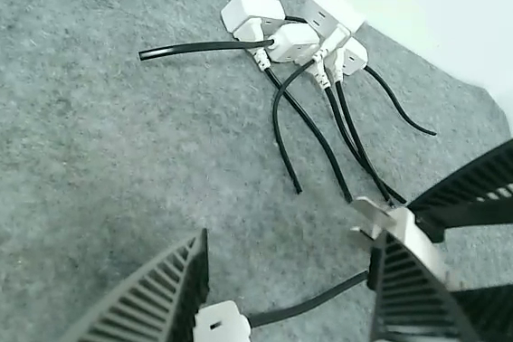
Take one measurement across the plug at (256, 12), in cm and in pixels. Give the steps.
Physical size: about 5.4 cm
Edge pixels: (221, 11), (284, 14)
Size in pixels = sqrt((284 - 221)^2 + (14 - 11)^2) = 63 px
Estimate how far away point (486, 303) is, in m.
0.114
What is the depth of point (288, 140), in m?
0.314
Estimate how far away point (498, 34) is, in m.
0.598
